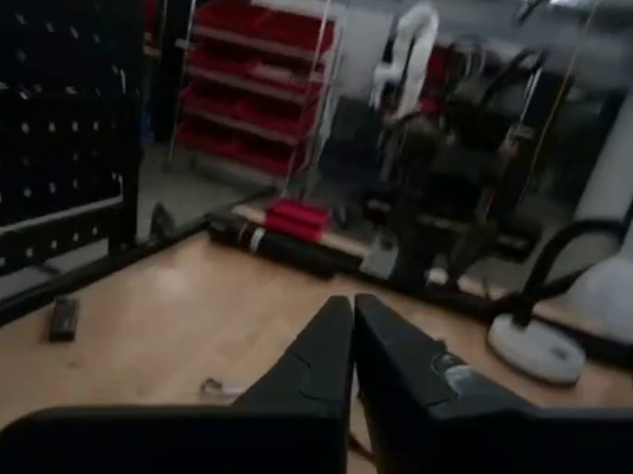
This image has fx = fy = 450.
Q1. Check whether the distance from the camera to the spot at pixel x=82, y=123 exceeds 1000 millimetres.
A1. no

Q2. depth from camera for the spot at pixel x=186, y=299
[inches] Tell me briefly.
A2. The spot at pixel x=186, y=299 sits 22.2 inches from the camera.

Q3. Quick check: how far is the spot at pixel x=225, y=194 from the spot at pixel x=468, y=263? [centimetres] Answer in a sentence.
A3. The Euclidean distance from the spot at pixel x=225, y=194 to the spot at pixel x=468, y=263 measures 295.5 centimetres.

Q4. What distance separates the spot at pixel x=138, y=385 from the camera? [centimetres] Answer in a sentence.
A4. The camera is separated from the spot at pixel x=138, y=385 by 40.2 centimetres.

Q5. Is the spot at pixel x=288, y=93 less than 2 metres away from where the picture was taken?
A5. no

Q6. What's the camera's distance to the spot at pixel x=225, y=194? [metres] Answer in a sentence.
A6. The spot at pixel x=225, y=194 appears at a camera distance of 3.274 metres.

